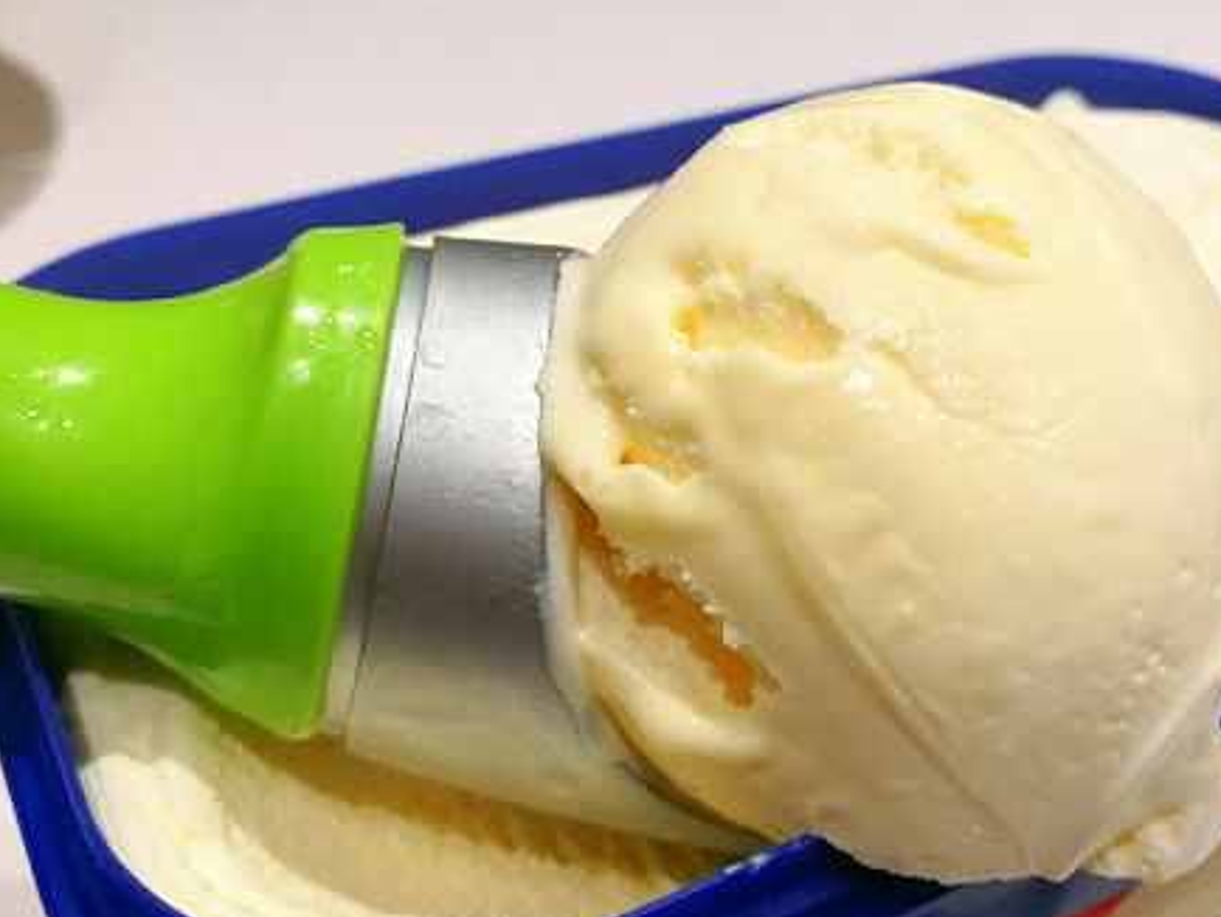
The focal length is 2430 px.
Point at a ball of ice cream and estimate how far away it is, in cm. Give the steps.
Pixel: (910, 496)
Edges: (730, 130), (1095, 867)
Size in pixels = sqrt((1095 - 730)^2 + (867 - 130)^2) = 822 px
Actual size ≈ 6.3 cm
Distance from the camera = focal length * actual size / size in pixels = 2430 * 6.3 / 822 = 18.6 cm
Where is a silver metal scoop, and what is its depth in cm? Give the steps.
Pixel: (474, 561)
Edges: (434, 246), (507, 797)
Size in pixels = sqrt((507 - 434)^2 + (797 - 246)^2) = 556 px
Actual size ≈ 4.4 cm
Distance from the camera = focal length * actual size / size in pixels = 2430 * 4.4 / 556 = 19.2 cm
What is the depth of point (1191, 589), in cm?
18.7
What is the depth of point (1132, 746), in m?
0.188
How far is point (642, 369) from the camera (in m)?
0.187
